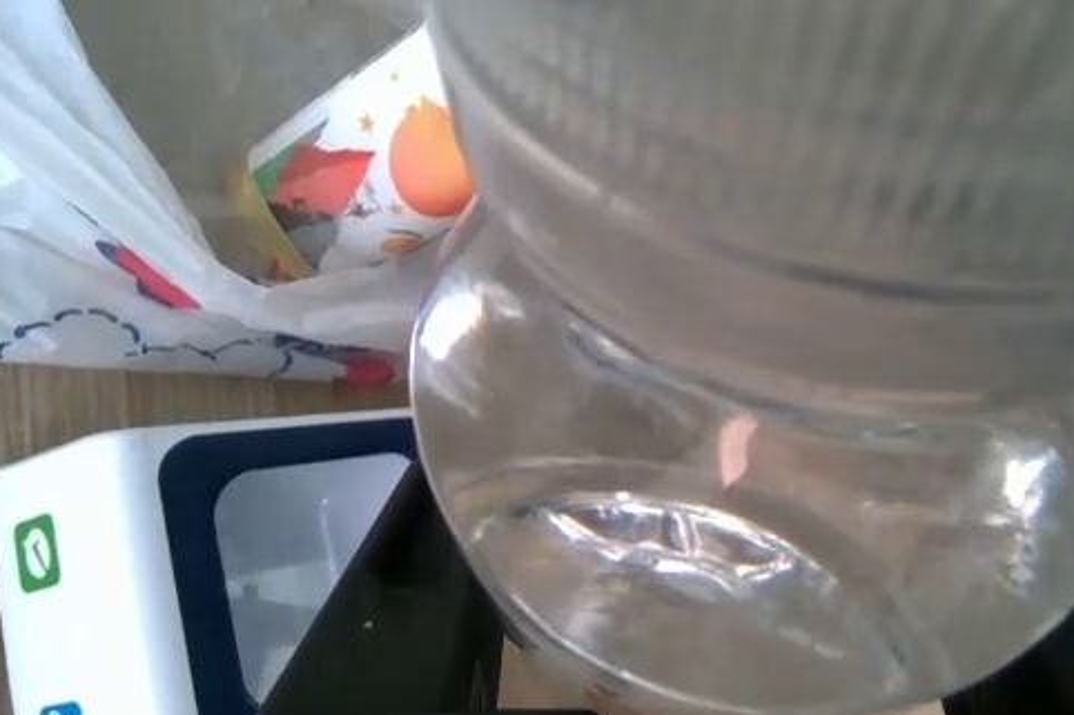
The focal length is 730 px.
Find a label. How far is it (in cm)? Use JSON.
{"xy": [36, 537], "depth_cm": 16.7}
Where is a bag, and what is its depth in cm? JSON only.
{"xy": [76, 277], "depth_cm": 17.6}
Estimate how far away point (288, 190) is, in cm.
25.4
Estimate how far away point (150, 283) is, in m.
0.185
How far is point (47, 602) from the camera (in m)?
0.164
